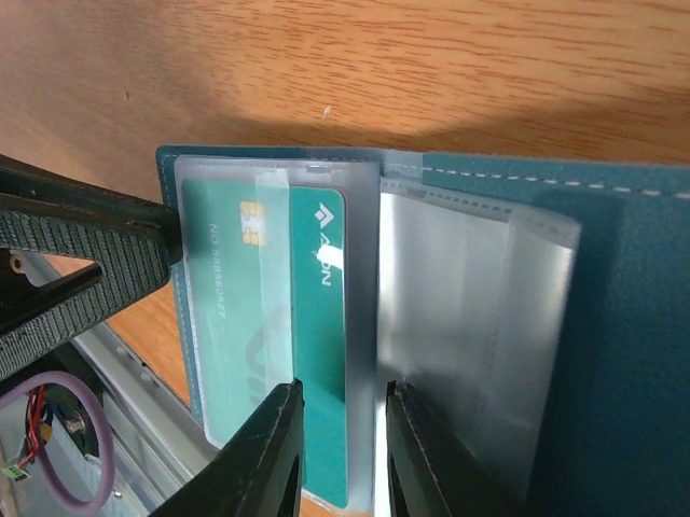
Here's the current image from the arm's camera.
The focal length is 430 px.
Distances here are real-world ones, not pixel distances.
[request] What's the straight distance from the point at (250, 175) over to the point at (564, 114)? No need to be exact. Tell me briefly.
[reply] Straight line: 68 millimeters.
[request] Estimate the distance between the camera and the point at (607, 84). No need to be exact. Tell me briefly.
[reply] I'd say 68 millimeters.
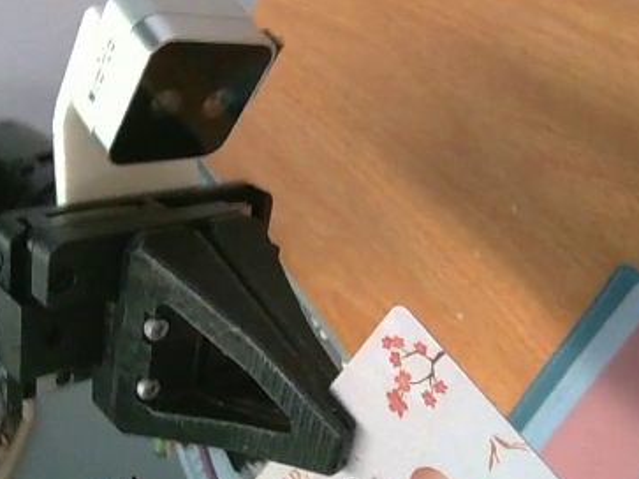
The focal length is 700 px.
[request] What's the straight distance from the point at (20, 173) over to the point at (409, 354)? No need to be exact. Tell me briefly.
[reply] Straight line: 160 millimeters.
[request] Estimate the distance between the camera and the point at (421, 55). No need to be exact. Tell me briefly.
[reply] I'd say 447 millimeters.
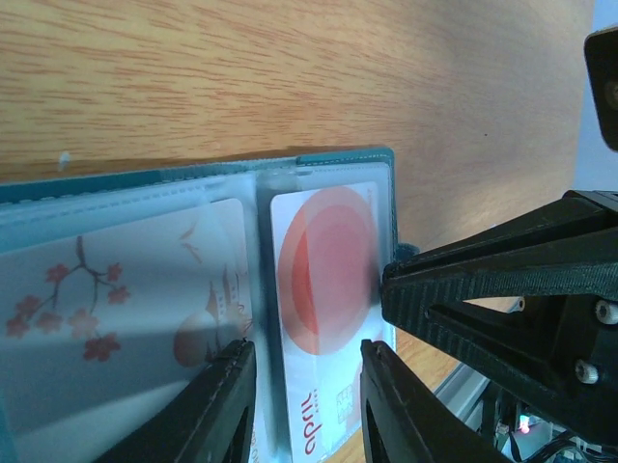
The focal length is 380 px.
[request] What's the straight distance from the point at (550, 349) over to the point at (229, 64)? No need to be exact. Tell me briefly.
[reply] Straight line: 144 millimeters.
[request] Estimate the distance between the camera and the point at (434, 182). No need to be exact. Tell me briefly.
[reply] I'd say 191 millimeters.
